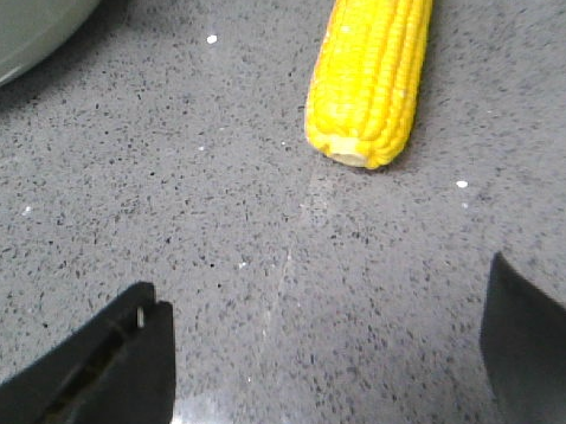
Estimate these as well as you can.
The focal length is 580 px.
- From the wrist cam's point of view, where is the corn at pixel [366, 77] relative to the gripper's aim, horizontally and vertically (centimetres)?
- Right: 2 cm / up: 1 cm
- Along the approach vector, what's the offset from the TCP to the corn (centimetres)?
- Approximately 16 cm
